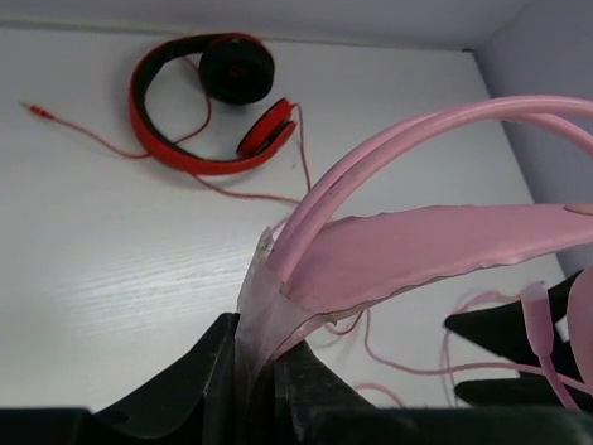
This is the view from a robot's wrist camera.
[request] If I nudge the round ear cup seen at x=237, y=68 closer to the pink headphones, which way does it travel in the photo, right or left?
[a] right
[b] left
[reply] [a]
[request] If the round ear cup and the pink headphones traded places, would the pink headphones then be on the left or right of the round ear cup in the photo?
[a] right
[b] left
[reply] [b]
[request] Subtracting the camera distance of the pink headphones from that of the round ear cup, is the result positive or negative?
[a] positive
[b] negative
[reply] [a]
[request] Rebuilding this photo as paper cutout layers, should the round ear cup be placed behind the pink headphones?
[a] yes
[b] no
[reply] [a]
